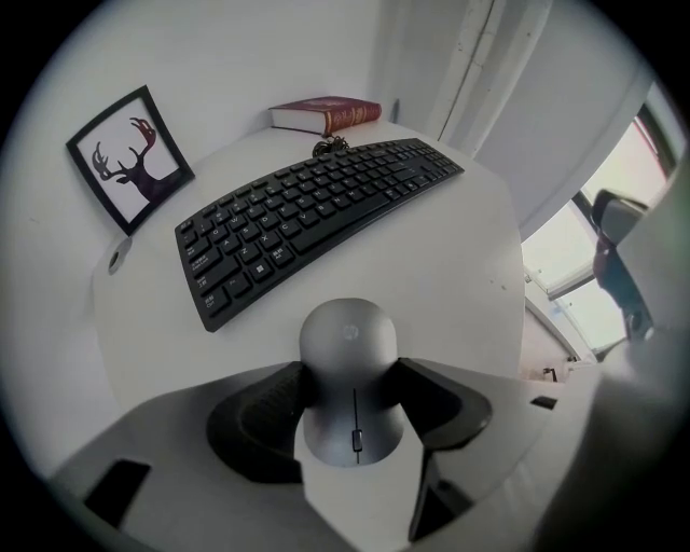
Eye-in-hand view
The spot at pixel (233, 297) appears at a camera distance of 0.101 m.
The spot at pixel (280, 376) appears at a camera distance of 0.062 m.
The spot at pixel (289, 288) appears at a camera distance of 0.123 m.
